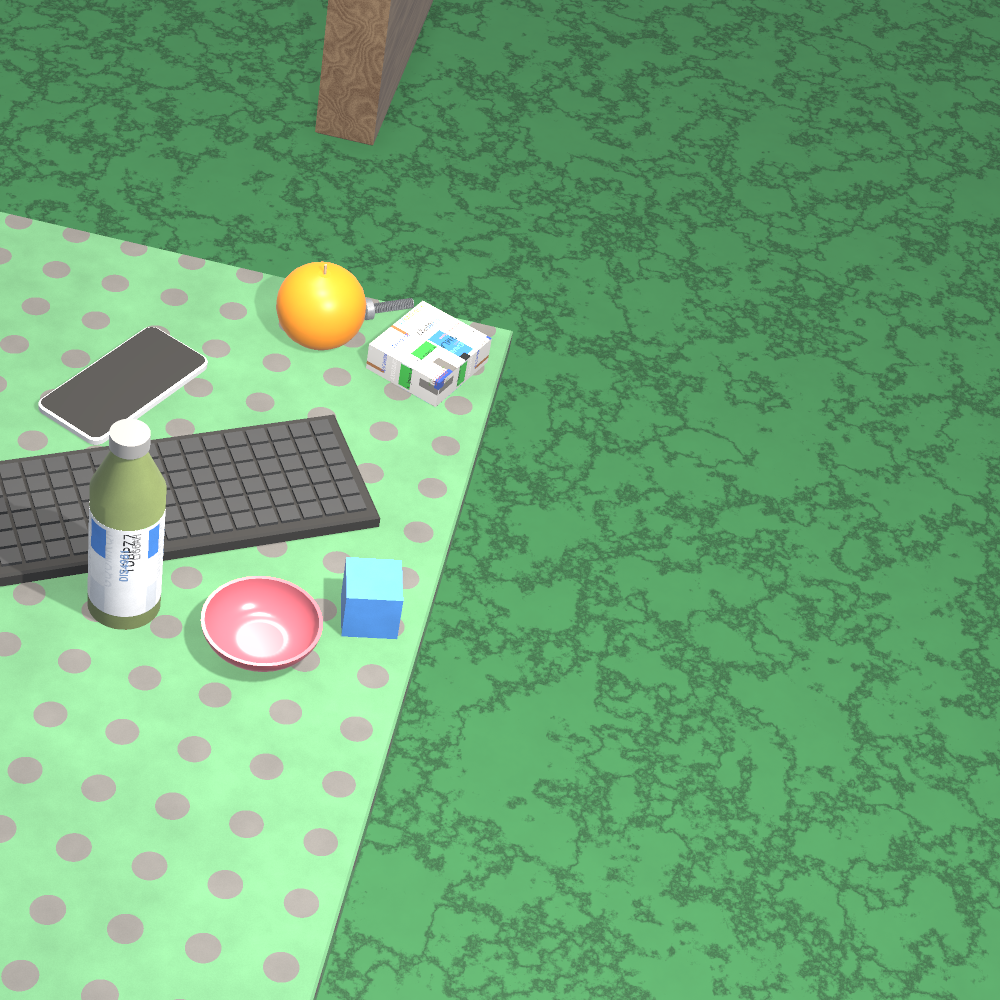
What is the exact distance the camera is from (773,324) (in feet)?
11.077

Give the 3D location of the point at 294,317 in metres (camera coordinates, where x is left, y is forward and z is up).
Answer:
(0.181, 1.964, 0.161)

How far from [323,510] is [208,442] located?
0.120m

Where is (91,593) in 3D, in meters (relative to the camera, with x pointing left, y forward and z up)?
(0.316, 1.728, -0.072)

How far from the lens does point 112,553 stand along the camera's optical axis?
1680 millimetres

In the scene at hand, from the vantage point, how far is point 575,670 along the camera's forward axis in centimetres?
281.4

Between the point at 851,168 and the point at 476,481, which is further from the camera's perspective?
the point at 851,168

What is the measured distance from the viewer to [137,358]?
6.412 feet

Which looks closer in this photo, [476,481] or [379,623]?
[379,623]

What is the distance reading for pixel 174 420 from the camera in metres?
1.916

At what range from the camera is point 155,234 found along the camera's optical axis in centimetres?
332.2

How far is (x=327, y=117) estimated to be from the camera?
139.22 inches

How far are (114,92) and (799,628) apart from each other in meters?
1.451

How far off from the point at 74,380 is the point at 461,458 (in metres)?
0.340

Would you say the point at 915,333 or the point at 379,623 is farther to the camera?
the point at 915,333

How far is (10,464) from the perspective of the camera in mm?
1826

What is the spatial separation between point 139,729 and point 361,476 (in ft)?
1.062
